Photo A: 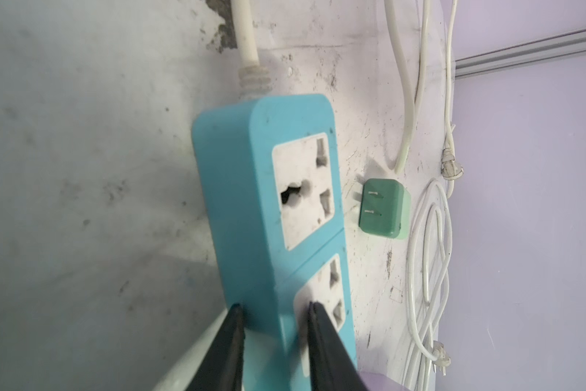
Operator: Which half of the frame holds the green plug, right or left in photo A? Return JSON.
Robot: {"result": "right"}
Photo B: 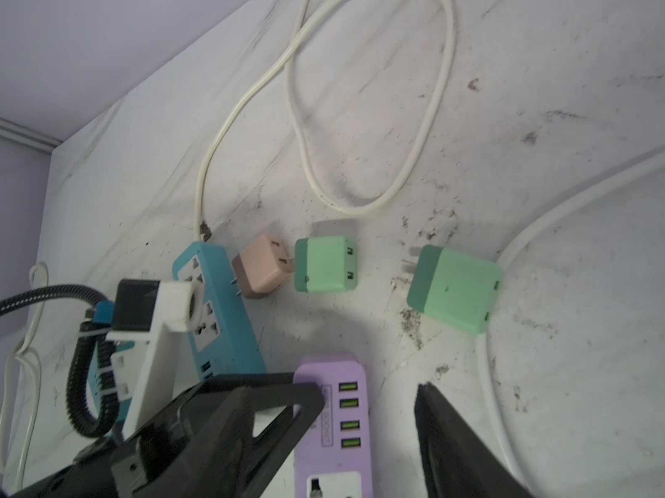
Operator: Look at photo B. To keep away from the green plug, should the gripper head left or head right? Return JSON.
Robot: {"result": "left"}
